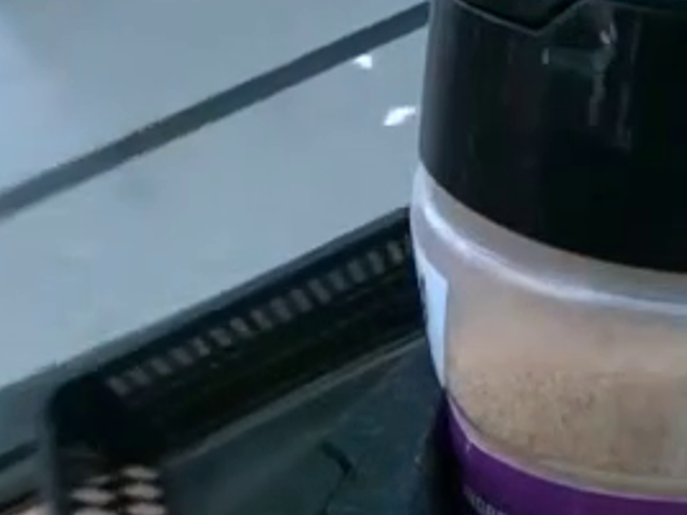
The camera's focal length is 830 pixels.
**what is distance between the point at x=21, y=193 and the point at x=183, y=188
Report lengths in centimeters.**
I'd say 34.8 cm.

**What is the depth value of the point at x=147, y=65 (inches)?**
Roughly 71.9 in from the viewpoint.

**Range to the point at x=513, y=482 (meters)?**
0.074 m or so.

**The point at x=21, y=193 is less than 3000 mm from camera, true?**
Yes

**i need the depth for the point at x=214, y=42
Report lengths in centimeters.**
Somewhere near 180.3 cm.

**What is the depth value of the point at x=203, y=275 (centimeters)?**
146.8 cm, roughly.

